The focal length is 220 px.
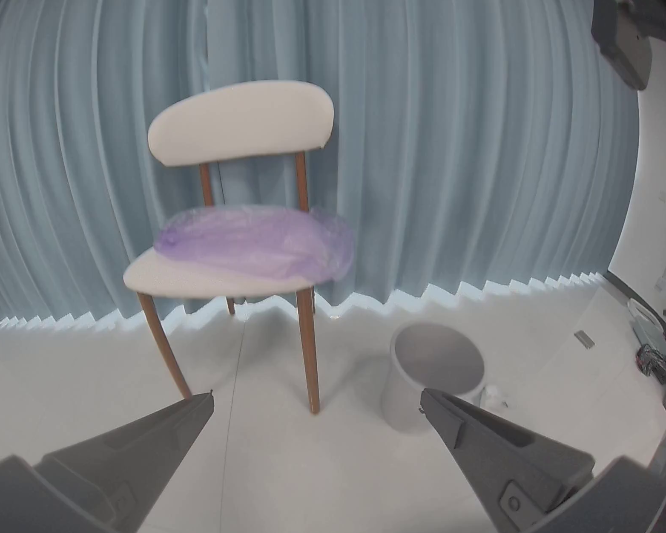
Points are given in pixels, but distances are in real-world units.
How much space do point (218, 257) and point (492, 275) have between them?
47.90 inches

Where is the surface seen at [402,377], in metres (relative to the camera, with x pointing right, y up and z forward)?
(0.135, -0.208, 0.383)

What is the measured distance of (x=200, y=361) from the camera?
2.081 feet

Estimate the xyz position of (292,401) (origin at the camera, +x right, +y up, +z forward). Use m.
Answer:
(-0.110, -0.383, 0.550)

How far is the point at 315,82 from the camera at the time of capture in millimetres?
540

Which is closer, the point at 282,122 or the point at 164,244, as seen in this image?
the point at 164,244

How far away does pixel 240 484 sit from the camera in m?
0.334

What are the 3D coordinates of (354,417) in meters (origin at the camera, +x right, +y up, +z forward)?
(0.066, -0.407, 0.522)

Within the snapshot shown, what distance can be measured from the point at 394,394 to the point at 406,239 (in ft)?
1.954

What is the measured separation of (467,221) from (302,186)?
65.8 centimetres

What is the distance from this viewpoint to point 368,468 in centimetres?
40.2

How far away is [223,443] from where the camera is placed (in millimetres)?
414

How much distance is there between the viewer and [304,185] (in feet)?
2.004

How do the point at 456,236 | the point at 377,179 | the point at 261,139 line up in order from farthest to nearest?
the point at 456,236 > the point at 377,179 > the point at 261,139

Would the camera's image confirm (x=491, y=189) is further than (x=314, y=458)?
Yes

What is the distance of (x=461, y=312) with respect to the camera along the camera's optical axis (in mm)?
942

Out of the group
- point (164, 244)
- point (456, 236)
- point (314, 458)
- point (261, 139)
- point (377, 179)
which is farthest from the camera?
point (456, 236)

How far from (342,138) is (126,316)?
1.042 m

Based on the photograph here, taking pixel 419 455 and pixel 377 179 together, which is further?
pixel 377 179

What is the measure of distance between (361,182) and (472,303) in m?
0.802

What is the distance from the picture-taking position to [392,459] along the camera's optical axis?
1.376 ft

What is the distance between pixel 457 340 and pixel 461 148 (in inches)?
26.28

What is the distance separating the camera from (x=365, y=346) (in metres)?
0.755
